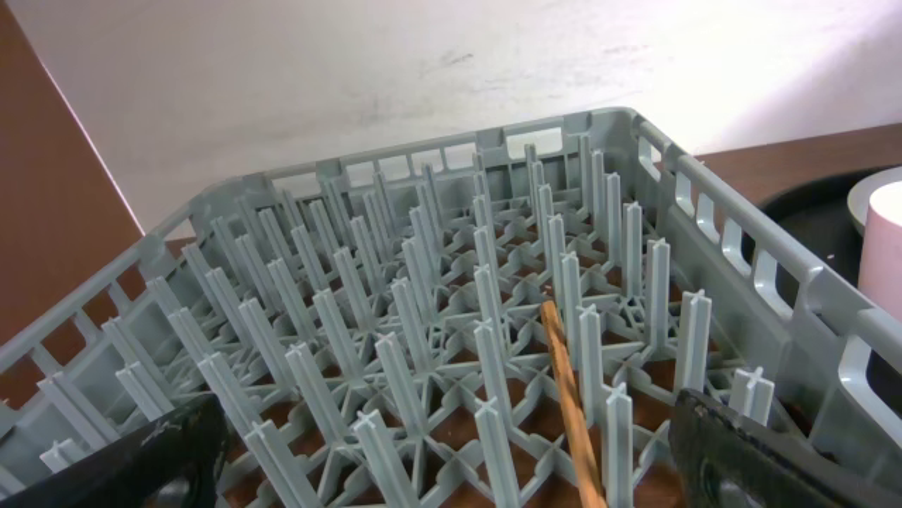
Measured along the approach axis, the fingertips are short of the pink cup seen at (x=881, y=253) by 0.163 m.
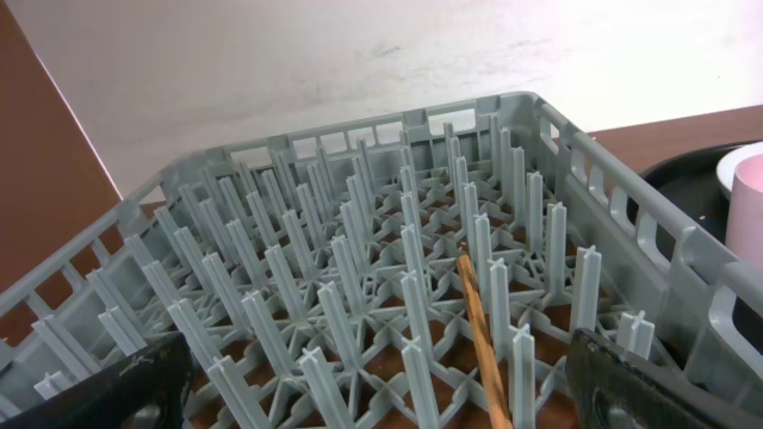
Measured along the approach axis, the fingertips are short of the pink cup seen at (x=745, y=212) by 0.163 m.
